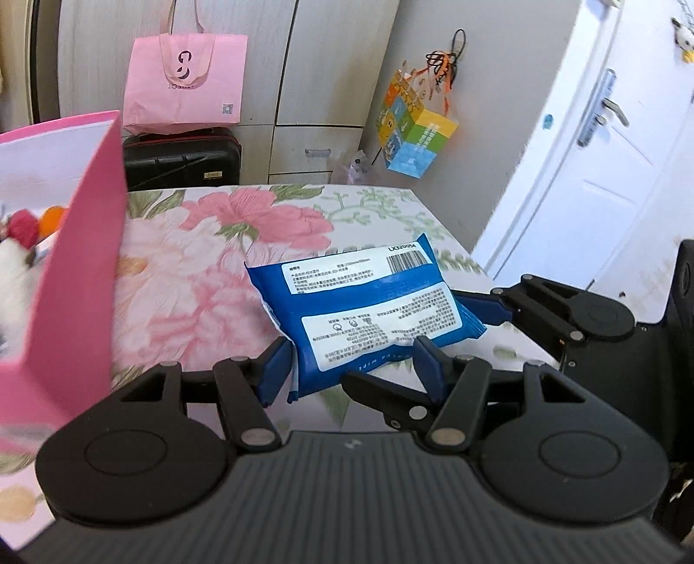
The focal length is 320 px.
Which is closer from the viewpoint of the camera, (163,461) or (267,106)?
(163,461)

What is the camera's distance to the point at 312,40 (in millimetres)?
799

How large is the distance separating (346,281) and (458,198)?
2.232ft

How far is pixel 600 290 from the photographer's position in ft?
3.986

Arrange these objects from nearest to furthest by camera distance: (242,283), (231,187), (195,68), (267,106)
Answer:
1. (242,283)
2. (231,187)
3. (195,68)
4. (267,106)

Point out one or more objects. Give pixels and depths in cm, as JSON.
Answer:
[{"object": "floral-print bed", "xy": [208, 269], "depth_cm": 26.4}]

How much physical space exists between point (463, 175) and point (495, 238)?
6.80 inches

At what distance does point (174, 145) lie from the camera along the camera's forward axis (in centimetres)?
68.3

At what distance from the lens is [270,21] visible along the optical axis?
0.699m

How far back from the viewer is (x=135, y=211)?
0.960ft

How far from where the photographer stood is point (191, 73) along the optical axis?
62.5 centimetres

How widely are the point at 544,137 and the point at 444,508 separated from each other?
2.383ft

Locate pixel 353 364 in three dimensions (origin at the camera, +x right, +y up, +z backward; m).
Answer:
(0.001, -0.046, -0.152)

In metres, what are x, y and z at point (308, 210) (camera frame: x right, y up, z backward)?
(-0.049, 0.066, -0.369)

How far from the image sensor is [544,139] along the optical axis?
0.563 meters

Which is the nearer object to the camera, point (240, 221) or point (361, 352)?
point (361, 352)

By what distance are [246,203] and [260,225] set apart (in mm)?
45

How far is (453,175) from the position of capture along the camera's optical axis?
0.770 metres
